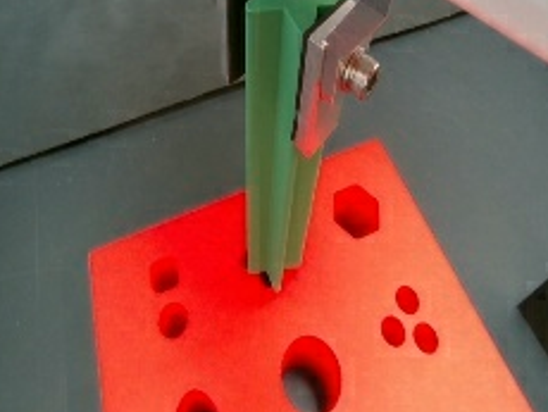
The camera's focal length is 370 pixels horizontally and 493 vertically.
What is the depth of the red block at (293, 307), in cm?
23.9
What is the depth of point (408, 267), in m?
0.252
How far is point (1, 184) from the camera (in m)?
0.341
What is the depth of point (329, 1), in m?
0.123
